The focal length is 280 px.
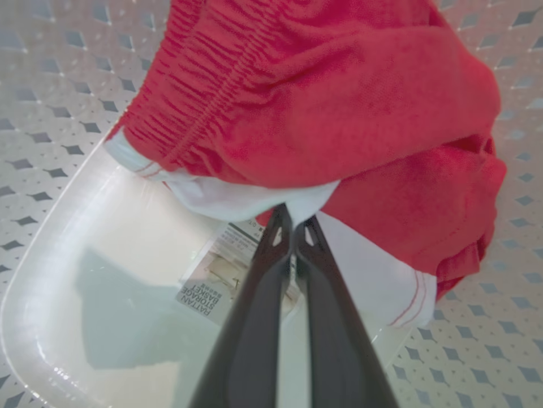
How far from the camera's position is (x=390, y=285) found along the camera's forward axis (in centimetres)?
12.9

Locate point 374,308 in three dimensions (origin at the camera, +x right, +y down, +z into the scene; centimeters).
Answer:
(5.0, 5.1, 13.3)

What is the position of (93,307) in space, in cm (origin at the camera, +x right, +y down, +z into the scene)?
(-9.4, 5.5, 15.0)

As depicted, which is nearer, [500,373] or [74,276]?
[500,373]

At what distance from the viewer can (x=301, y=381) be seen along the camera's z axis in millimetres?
164

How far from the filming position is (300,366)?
0.163 m

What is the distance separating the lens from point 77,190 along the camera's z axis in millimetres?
129

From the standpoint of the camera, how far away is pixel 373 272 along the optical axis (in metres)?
0.126

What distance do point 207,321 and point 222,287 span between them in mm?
21

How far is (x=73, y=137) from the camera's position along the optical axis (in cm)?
11.0

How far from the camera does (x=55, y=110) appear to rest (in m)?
0.096

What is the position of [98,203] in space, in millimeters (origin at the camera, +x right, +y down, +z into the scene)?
(-85, 0, 140)

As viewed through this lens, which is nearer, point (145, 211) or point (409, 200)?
point (409, 200)

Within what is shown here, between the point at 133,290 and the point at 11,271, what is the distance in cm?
5.3

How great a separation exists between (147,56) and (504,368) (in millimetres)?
200

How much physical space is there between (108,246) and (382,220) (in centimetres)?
13.7

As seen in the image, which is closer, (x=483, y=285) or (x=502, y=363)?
(x=502, y=363)

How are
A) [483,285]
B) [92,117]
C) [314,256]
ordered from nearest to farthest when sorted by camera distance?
[314,256] < [92,117] < [483,285]

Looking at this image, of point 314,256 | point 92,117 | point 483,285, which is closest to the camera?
point 314,256

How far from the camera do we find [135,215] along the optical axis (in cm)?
14.9

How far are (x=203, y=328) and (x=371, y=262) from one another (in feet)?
0.330

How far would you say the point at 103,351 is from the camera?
15.2cm
